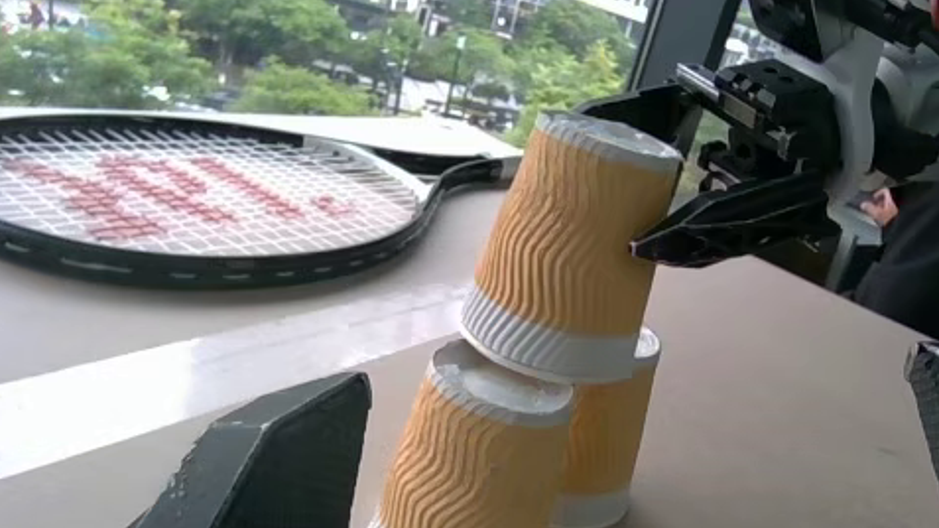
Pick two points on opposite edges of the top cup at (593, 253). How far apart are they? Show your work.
Actual span ≈ 5.8 cm
Edge pixels: (494, 230), (655, 268)
Span in the image = √((655 − 494)² + (268 − 230)²) = 165 px
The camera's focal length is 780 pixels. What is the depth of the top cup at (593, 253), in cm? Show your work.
Depth = focal length × actual span / span in the image = 780 × 5.8 / 165 = 27.4 cm
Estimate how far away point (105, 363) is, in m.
0.34
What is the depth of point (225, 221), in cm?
50.1
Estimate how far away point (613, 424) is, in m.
0.33
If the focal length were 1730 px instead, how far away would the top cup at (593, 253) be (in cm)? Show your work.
Depth = focal length × actual span / span in the image = 1730 × 5.8 / 165 = 60.8 cm
